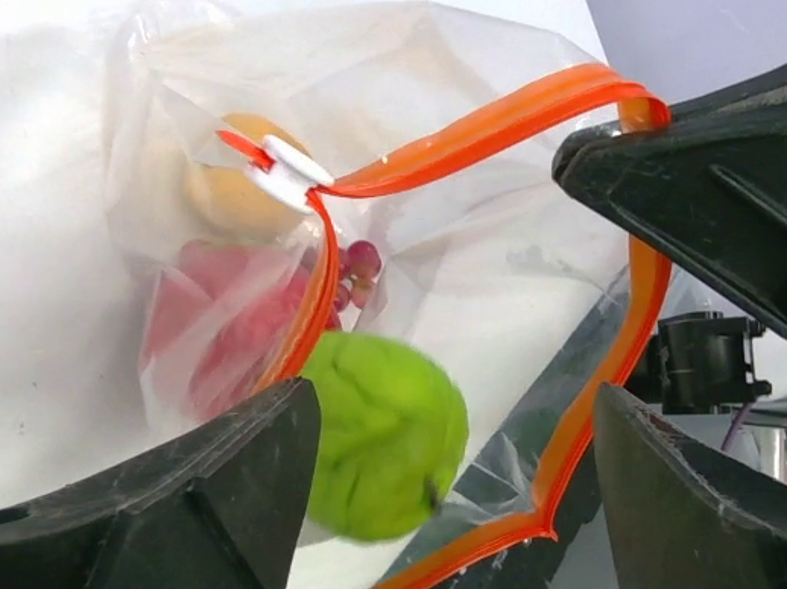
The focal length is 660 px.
Work out how far left or right the yellow fruit at 234,205 is from the claw.
=> Left by 11.9 cm
